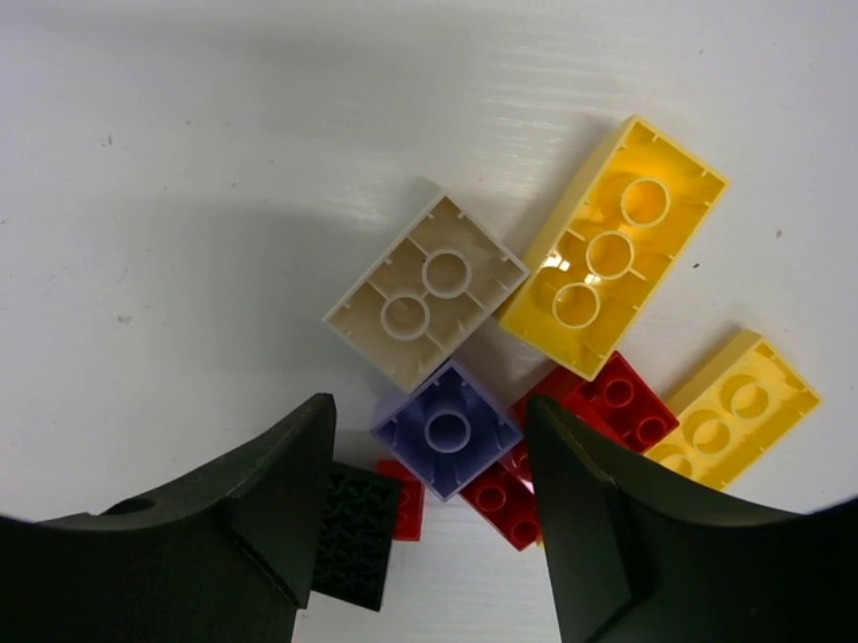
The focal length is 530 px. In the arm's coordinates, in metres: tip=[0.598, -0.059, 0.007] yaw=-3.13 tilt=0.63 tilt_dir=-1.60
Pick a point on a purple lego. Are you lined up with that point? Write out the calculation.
Purple lego: pixel (445, 432)
Where the gripper would land if lowered straight down: (428, 403)
Gap right in the picture ≈ 0.005 m
Gap up in the picture ≈ -0.010 m
Picture right, in the arm's axes = (cos(yaw), sin(yaw)) = (cos(-3.13), sin(-3.13)) = (-1.000, -0.012)
Picture up, in the arm's axes = (-sin(yaw), cos(yaw)) = (0.012, -1.000)
Move = gap right × picture right + gap up × picture up = 0.005 × (-1.000, -0.012) + (-0.010) × (0.012, -1.000) = (-0.005, 0.010) m
Target = tip + move = (0.598, -0.059) + (-0.005, 0.010) = (0.593, -0.049) m
Length of the move = √((-0.005)² + 0.010²) = 0.011 m
Lined up (within 0.02 m)? 0.011 < 0.02, so yes
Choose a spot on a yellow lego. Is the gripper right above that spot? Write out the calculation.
Yellow lego: pixel (626, 215)
Where the gripper would land if lowered straight down: (428, 403)
Gap right in the picture ≈ 0.052 m
Gap up in the picture ≈ 0.052 m
Picture right, in the arm's axes = (cos(yaw), sin(yaw)) = (cos(-3.13), sin(-3.13)) = (-1.000, -0.012)
Picture up, in the arm's axes = (-sin(yaw), cos(yaw)) = (0.012, -1.000)
Move = gap right × picture right + gap up × picture up = 0.052 × (-1.000, -0.012) + 0.052 × (0.012, -1.000) = (-0.051, -0.053) m
Target = tip + move = (0.598, -0.059) + (-0.051, -0.053) = (0.547, -0.112) m
Length of the move = √((-0.051)² + (-0.053)²) = 0.074 m
Lined up (within 0.02 m)? 0.074 ≥ 0.02, so no
